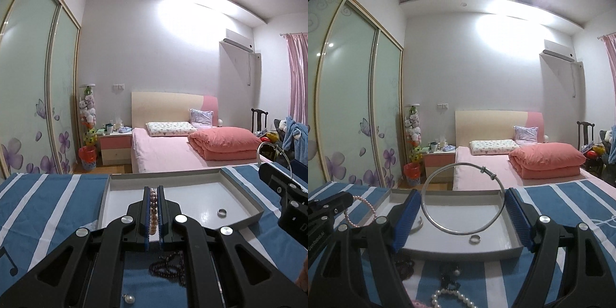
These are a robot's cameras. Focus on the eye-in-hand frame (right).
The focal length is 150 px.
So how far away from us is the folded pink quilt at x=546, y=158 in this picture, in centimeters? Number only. 108.7
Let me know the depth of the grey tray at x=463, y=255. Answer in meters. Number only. 0.188
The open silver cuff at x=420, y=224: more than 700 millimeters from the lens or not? no
